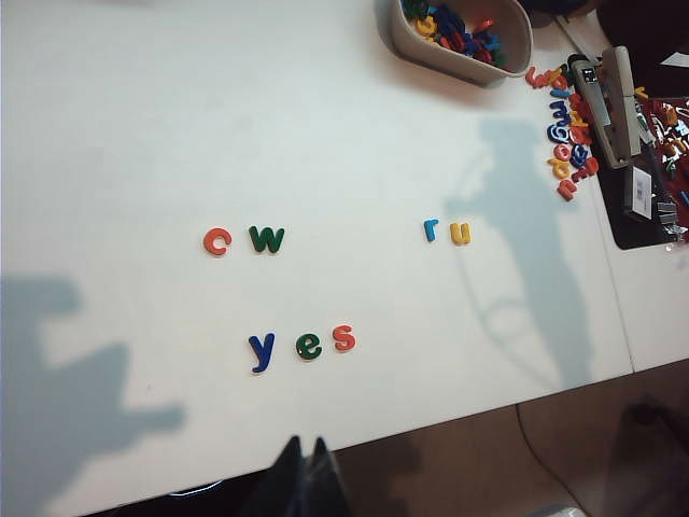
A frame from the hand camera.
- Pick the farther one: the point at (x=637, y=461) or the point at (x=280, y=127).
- The point at (x=637, y=461).
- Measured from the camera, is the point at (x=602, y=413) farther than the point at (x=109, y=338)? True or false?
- True.
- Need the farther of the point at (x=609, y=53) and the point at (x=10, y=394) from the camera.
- The point at (x=609, y=53).
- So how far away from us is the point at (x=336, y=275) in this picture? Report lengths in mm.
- Roughly 484mm.
